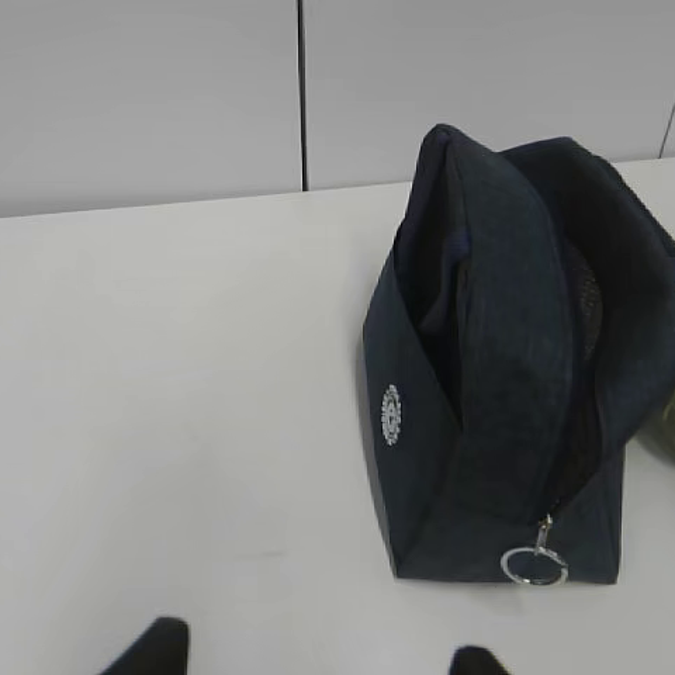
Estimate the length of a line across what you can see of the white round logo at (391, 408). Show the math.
Physical span ≈ 3.4 cm
Endpoints: (391, 384), (391, 445)
Apparent span = 445 − 384 = 61 px
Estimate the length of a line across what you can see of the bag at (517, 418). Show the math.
Physical span ≈ 24.3 cm
Endpoints: (499, 581), (549, 140)
Apparent span = √((549 − 499)² + (581 − 140)²) = 444 px
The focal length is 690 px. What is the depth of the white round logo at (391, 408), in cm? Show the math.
Depth = focal length × physical span ÷ apparent span = 690 × 3.4 ÷ 61 = 38.5 cm
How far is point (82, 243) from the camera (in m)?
0.678
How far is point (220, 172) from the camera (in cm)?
71.0
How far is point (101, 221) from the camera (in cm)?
71.3
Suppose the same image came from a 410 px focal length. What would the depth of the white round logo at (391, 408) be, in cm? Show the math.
Depth = focal length × physical span ÷ apparent span = 410 × 3.4 ÷ 61 = 22.9 cm
